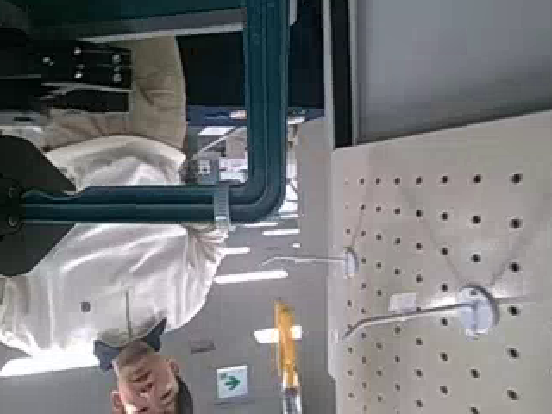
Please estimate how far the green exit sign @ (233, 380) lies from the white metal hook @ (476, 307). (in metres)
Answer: 3.076 m
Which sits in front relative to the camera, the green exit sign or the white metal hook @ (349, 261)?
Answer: the white metal hook
